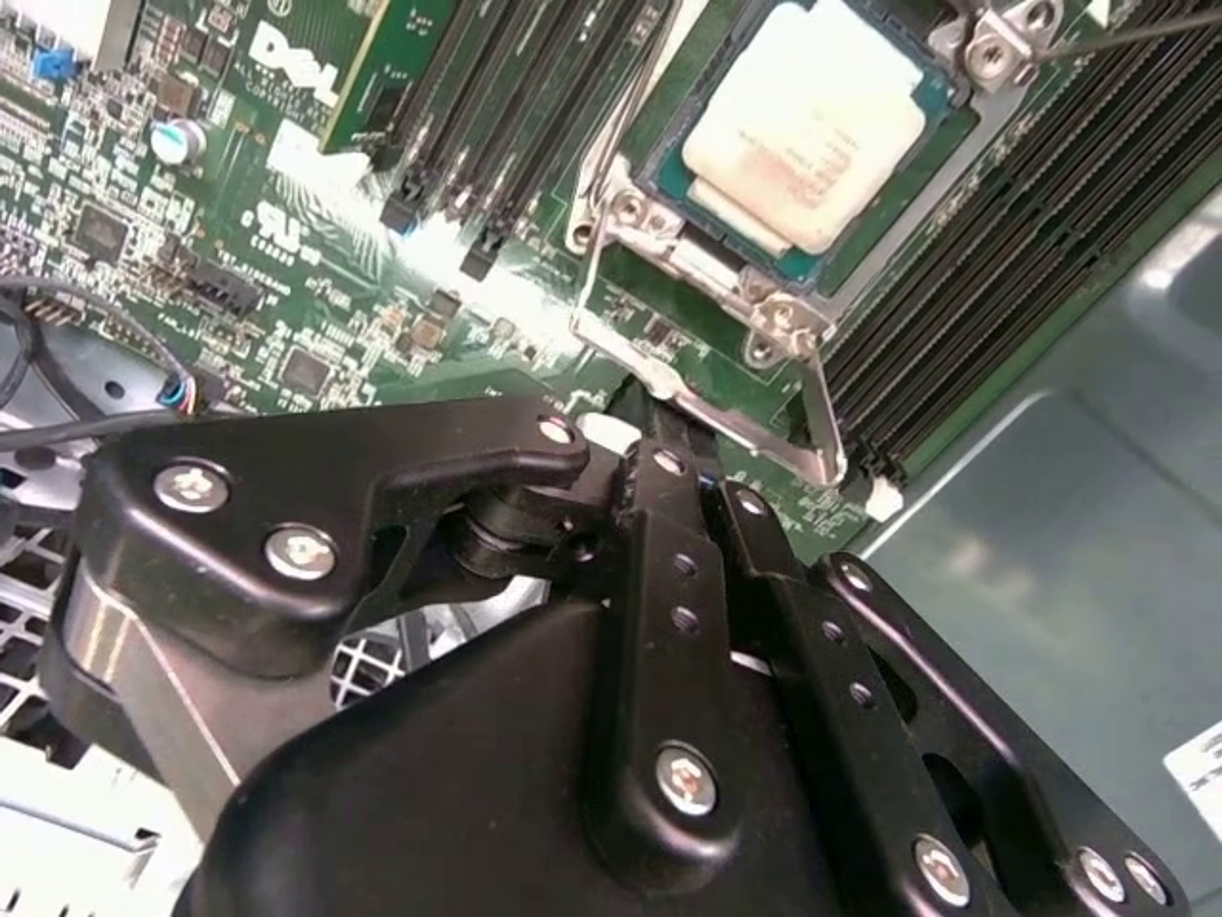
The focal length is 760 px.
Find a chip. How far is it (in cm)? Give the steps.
Location: (100, 237)
Edge pixels: (76, 226), (125, 242)
Size in pixels = sqrt((125 - 76)^2 + (242 - 226)^2) = 52 px
Physical size: about 1.2 cm
Distance = focal length * physical size / size in pixels = 760 * 1.2 / 52 = 17.5 cm
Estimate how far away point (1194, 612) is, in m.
0.138
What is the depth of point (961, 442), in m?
0.212
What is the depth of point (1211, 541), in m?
0.141
